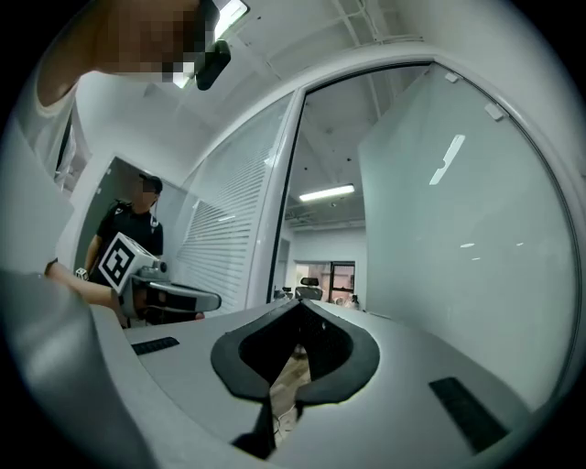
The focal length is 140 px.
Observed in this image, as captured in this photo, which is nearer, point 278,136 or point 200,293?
point 200,293

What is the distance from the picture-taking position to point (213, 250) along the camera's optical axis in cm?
51.2

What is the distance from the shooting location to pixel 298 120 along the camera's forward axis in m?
0.549

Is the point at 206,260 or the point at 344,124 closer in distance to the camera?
the point at 206,260

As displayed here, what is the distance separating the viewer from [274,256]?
36.9cm

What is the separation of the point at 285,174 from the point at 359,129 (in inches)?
88.85

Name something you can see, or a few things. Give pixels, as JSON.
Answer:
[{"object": "door", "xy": [458, 239]}]

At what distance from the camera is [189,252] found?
26.26 inches

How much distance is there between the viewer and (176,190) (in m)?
1.667

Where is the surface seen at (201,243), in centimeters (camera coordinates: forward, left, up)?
(60.4, 46.1, -5.2)

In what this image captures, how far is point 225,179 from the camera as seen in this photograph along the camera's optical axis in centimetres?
68.4

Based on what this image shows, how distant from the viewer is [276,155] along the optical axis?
46.9 cm

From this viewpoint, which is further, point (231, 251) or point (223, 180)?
point (223, 180)

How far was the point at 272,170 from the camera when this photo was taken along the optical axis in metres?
0.448

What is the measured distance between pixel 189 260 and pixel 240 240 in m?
0.481

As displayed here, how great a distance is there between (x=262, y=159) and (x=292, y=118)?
26.0cm

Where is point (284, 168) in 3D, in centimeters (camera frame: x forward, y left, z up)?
(44.1, 3.8, 21.8)

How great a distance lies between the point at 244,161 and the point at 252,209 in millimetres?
353
